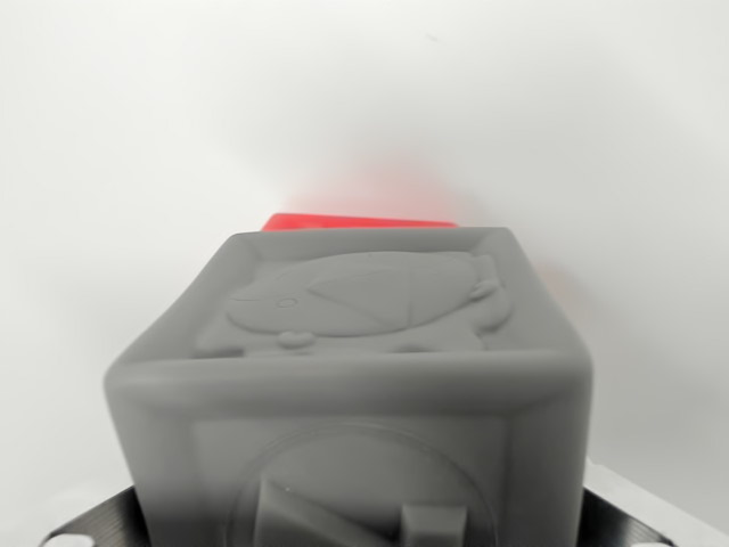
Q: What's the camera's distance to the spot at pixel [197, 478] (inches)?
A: Looks like 3.1 inches.
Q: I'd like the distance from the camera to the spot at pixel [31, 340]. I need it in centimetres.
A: Its depth is about 17.4 centimetres.
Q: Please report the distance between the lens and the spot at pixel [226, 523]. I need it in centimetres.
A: Around 8.1 centimetres.
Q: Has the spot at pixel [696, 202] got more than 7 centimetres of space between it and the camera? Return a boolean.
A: True
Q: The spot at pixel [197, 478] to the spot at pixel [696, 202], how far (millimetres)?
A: Around 149 millimetres, point to point.
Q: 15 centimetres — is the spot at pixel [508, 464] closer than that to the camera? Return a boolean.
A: True
